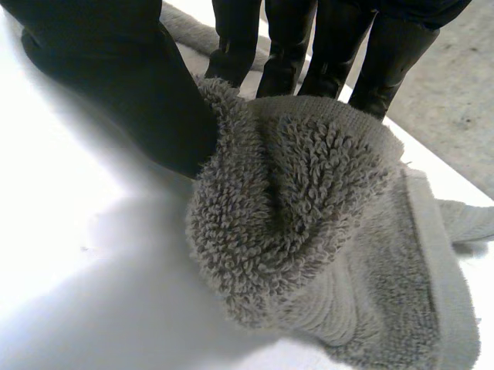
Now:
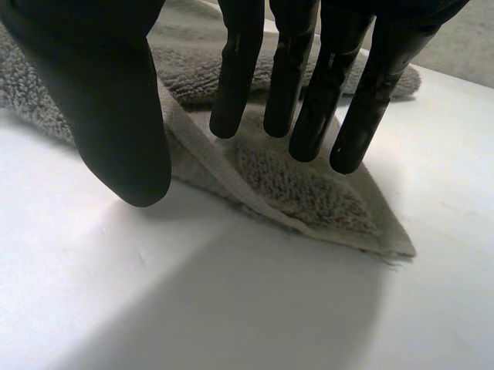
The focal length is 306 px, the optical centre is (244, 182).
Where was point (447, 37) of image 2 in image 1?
[479, 145]
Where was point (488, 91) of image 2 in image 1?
out of view
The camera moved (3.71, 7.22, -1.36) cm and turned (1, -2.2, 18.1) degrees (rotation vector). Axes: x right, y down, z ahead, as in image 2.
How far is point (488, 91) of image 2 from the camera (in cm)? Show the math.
Same point in image 1: out of view, so can't triangulate
Depth ~ 48.4 cm
